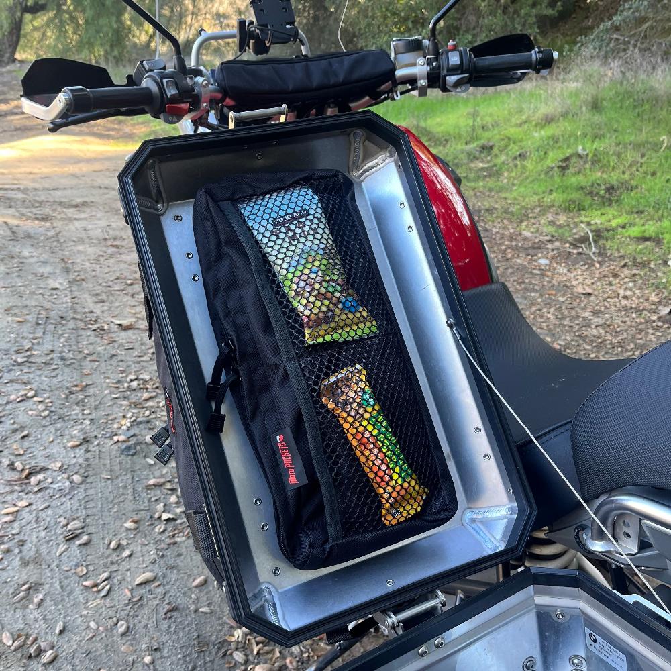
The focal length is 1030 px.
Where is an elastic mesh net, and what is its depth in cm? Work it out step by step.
Location: (347, 355)
Endpoints: (294, 186), (401, 521)
Span in the image = √((401 - 294)² + (521 - 186)²) = 352 px
Real span ≈ 31.4 cm
Distance = focal length · real span / span in the image = 1030 · 31.4 / 352 = 91.9 cm
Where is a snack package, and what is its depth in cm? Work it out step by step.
Location: (374, 444)
Endpoints: (337, 372), (410, 517)
Span in the image = √((410 - 337)² + (517 - 372)²) = 162 px
Real span ≈ 14.2 cm
Distance = focal length · real span / span in the image = 1030 · 14.2 / 162 = 90.3 cm
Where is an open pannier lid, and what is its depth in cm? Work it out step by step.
Location: (425, 345)
Endpoints: (248, 128), (397, 599)
Span in the image = √((397 - 248)² + (599 - 128)²) = 494 px
Real span ≈ 45.3 cm
Distance = focal length · real span / span in the image = 1030 · 45.3 / 494 = 94.5 cm
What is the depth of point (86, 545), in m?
1.302
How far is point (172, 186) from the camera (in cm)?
96.5
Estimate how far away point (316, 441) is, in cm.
87.6
